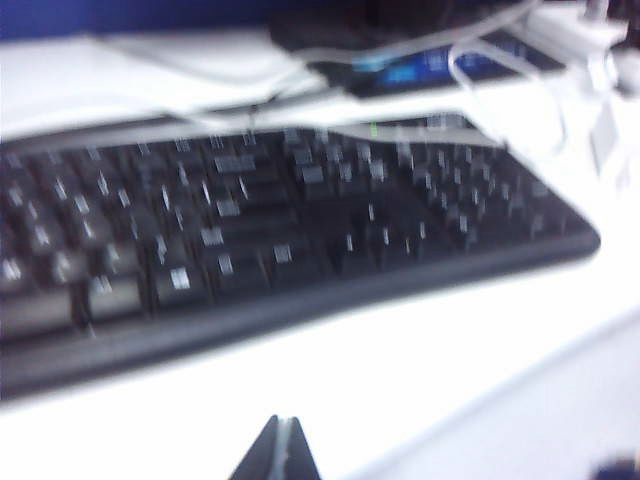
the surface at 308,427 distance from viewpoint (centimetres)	16.1
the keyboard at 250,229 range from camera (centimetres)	20.4
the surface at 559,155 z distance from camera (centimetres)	31.0
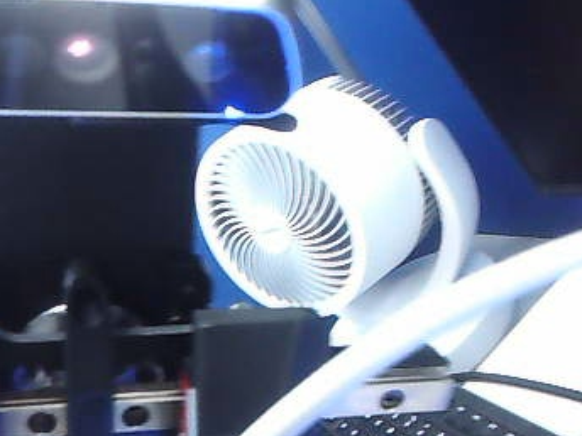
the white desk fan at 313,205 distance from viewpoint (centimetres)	68.1
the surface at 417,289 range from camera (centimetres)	76.4
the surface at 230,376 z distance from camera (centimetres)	14.4
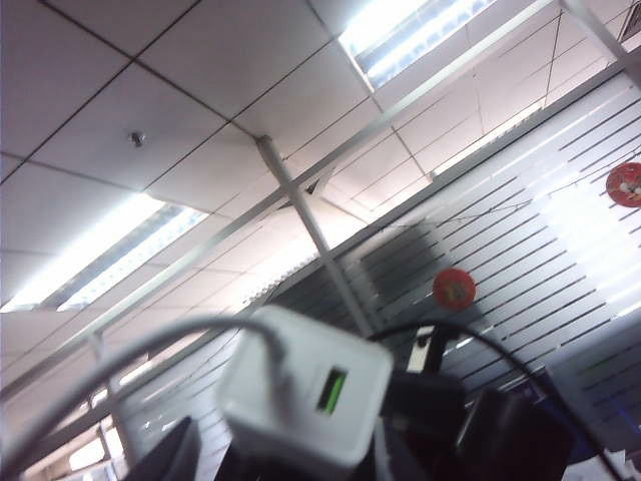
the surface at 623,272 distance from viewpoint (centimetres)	161.6
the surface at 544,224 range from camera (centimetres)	174.2
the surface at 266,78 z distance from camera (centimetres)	185.3
